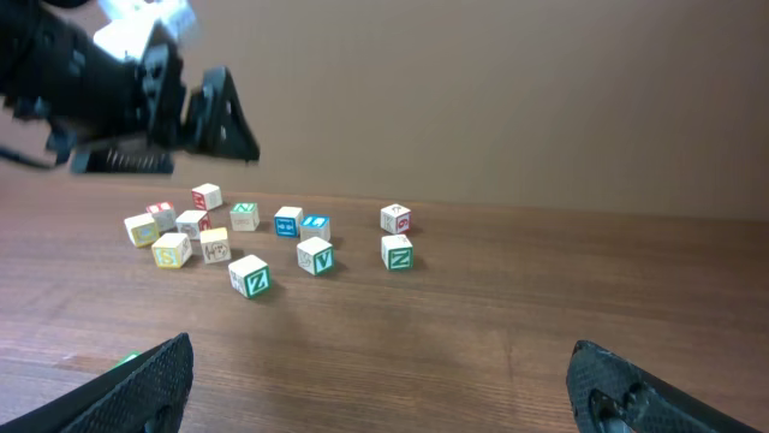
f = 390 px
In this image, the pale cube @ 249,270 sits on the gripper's left.
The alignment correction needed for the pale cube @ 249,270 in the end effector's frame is 13.8cm left and 14.8cm down.
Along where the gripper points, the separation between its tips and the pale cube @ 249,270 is 27.2cm.
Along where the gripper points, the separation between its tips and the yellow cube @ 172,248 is 32.0cm.
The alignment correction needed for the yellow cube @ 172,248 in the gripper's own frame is 24.4cm left and 15.0cm down.
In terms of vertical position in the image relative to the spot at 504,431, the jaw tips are further up.
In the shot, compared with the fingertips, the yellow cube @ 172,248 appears higher.
